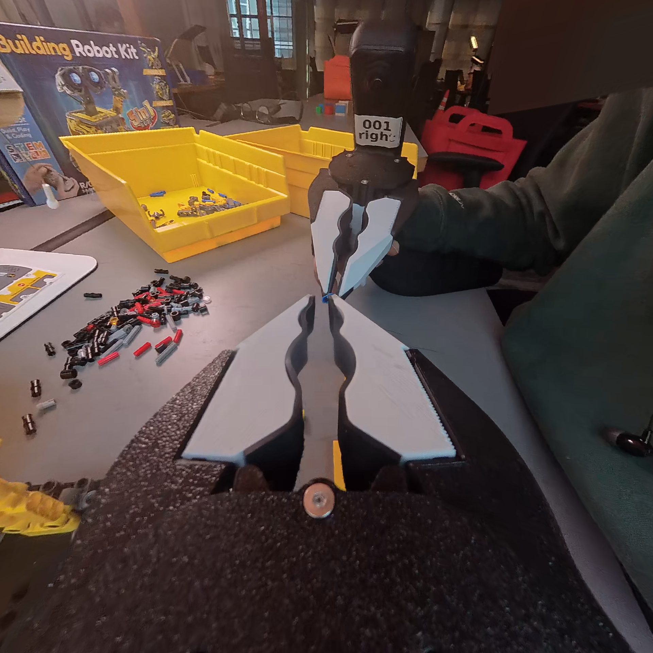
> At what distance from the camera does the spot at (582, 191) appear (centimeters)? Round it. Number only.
27
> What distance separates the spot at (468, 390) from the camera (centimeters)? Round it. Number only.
24
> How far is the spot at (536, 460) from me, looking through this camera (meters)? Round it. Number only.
0.20
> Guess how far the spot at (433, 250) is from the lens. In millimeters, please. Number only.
352
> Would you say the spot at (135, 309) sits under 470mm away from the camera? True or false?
true
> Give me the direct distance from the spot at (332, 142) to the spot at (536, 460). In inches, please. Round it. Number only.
25
